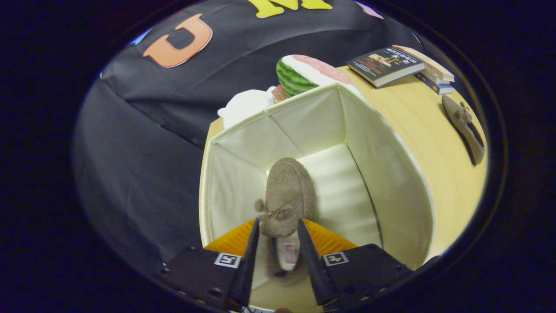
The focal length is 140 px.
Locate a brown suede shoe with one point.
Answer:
[289, 191]

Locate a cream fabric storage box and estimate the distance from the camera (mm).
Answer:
(382, 174), 124 mm

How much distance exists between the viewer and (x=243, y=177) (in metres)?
0.22

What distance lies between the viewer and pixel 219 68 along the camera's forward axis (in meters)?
0.42

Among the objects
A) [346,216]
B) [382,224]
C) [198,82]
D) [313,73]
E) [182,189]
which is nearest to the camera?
[382,224]

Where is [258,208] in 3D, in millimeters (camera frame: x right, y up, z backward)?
(-38, -90, -210)

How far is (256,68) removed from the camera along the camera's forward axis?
18.13 inches

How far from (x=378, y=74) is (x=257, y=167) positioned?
1.498 feet

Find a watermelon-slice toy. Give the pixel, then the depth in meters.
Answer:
[306, 74], 0.233 meters

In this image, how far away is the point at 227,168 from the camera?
0.649 feet

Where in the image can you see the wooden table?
[417,117]

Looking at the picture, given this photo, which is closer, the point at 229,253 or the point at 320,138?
the point at 229,253

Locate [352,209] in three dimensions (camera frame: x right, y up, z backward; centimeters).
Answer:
(11.5, -9.5, -19.4)

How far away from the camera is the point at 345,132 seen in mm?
222

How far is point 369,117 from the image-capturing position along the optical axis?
11.0 cm

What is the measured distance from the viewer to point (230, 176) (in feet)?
0.64

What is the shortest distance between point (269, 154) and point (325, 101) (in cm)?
14.0

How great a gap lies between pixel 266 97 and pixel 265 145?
193 mm

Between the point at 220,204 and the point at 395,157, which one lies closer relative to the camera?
the point at 395,157

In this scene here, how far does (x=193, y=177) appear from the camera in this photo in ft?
2.35

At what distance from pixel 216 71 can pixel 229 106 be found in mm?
295
